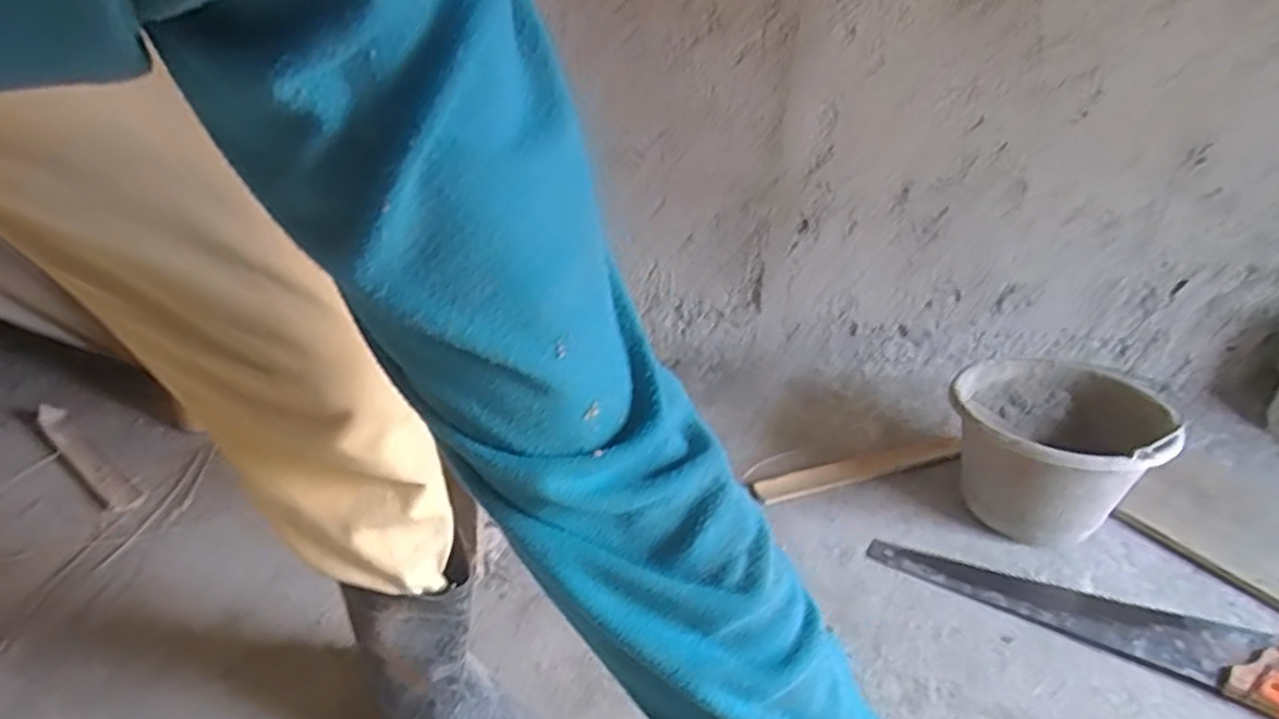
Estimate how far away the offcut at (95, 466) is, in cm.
104.0
